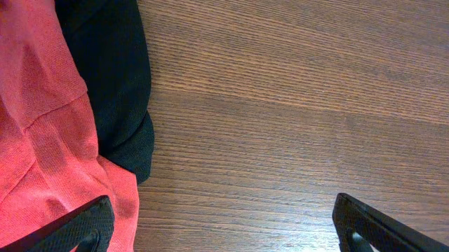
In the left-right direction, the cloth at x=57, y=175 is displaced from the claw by 3.4 inches to the left.
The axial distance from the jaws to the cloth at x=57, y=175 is 0.9 inches.
